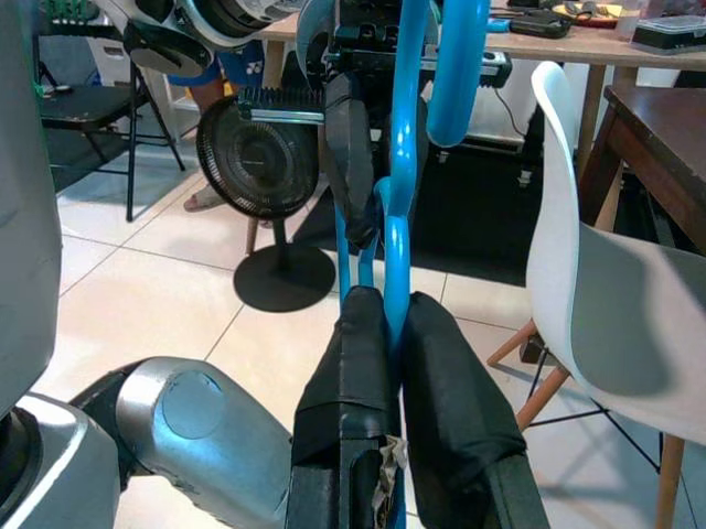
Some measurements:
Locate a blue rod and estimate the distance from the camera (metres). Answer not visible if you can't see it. (x=397, y=254), 0.104 metres
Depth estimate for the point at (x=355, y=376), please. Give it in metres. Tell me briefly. The camera is 0.069 metres from the point at (x=355, y=376).
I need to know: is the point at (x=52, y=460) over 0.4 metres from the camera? No
